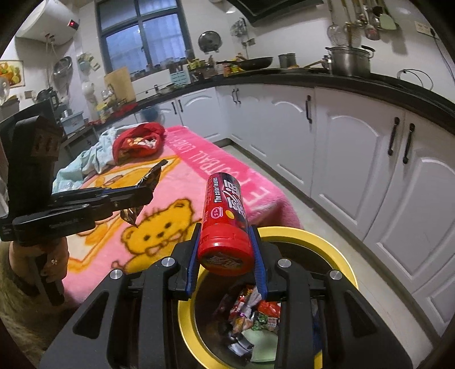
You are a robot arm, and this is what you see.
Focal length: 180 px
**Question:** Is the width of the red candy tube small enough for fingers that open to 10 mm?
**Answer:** No.

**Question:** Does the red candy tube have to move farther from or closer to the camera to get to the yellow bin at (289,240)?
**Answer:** Farther.

